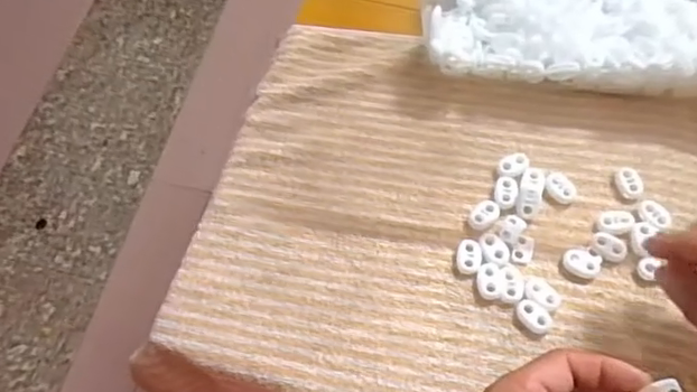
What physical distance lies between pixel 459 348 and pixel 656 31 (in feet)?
0.821

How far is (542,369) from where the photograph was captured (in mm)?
325

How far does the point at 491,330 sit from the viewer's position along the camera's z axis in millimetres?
383

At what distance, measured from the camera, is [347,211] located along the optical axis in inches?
16.59

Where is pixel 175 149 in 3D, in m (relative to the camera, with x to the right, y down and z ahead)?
(-0.286, -0.077, 1.055)

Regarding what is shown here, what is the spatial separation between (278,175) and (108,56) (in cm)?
83.0

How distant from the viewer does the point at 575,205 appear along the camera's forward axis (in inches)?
16.35

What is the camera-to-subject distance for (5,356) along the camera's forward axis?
894 mm

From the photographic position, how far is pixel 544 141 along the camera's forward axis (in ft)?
1.444

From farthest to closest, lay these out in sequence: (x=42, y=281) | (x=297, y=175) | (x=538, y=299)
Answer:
(x=42, y=281)
(x=297, y=175)
(x=538, y=299)

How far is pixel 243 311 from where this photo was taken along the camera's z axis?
395 mm

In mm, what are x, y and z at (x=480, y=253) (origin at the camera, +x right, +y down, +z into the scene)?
(82, 36, 400)

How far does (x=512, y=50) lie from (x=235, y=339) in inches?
10.38

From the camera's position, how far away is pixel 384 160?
1.431 ft

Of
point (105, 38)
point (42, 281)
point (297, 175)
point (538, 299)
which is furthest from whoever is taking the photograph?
point (105, 38)

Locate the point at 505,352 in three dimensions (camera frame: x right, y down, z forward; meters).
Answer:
(0.093, 0.092, 0.378)

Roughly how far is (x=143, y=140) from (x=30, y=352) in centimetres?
36.5

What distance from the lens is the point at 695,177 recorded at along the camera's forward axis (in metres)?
0.420

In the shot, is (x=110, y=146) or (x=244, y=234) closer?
(x=244, y=234)

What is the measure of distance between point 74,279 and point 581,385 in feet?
2.654

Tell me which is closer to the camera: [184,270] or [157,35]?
[184,270]

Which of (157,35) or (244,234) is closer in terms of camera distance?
(244,234)

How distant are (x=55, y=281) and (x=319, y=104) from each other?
2.197 feet
